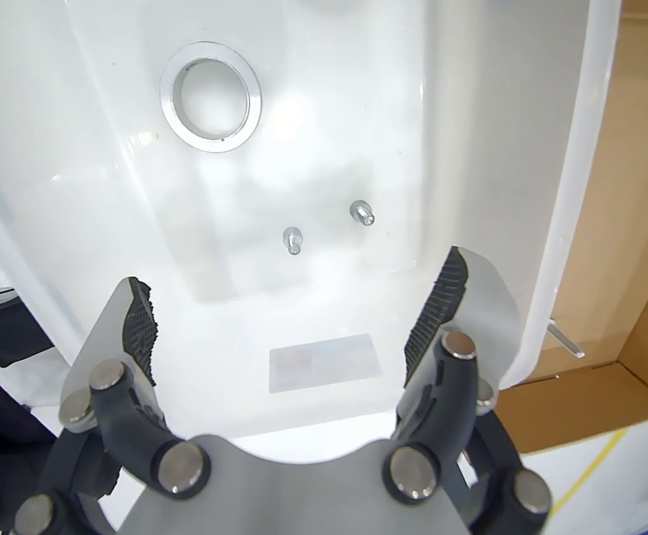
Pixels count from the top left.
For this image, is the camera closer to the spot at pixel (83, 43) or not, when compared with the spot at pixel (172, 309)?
Yes.
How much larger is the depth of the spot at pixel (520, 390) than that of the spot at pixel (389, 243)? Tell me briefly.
The spot at pixel (520, 390) is farther by 4 inches.
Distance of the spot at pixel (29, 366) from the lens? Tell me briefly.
Maybe 40 inches.
